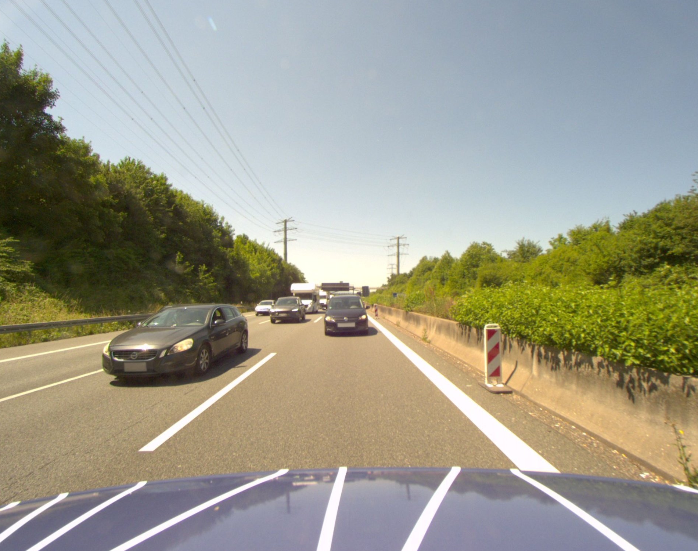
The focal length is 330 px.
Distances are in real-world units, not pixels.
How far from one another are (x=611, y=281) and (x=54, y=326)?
44639 millimetres

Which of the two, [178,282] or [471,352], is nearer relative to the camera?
[471,352]

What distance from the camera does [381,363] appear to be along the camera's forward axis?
27.1 feet

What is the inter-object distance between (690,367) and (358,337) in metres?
11.0

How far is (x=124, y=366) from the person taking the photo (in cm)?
577

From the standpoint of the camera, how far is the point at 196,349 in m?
6.37

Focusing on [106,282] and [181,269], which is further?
[181,269]

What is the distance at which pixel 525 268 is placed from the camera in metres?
53.2

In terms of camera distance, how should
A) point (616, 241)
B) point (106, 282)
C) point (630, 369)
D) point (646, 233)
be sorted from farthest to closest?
point (616, 241) > point (646, 233) > point (106, 282) > point (630, 369)

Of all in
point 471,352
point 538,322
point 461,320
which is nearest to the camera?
point 538,322

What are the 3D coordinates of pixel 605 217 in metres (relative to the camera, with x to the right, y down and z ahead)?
(34.83, -7.66, 46.90)

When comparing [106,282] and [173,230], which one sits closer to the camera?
[106,282]

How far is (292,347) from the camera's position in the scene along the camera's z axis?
36.6 ft

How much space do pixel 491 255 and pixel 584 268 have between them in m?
34.0

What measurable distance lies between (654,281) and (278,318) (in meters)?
31.7

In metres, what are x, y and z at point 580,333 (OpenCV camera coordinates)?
(2.84, 0.72, 4.11)

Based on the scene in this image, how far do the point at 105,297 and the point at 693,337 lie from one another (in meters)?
29.6

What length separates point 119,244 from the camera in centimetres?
3136

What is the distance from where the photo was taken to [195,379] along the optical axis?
6.39 metres

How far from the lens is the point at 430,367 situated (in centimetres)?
754

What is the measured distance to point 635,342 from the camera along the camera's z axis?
3.16 meters

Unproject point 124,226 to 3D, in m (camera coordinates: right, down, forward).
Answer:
(-21.46, -4.59, 32.00)

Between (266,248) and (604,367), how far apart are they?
71.6 metres
